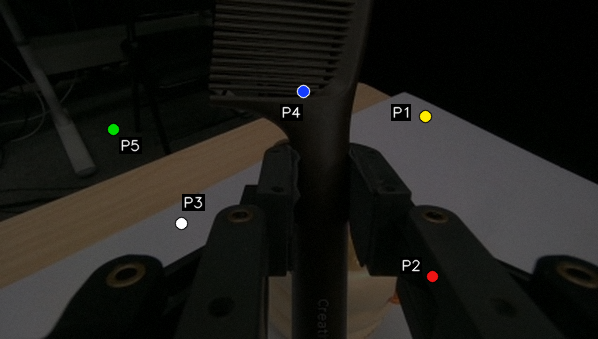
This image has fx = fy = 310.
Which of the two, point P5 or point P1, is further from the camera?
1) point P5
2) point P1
1
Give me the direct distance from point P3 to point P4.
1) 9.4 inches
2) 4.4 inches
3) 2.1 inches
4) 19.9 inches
1
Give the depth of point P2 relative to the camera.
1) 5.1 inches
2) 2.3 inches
2
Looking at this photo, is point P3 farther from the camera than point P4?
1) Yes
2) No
1
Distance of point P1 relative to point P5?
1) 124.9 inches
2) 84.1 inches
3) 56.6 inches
3
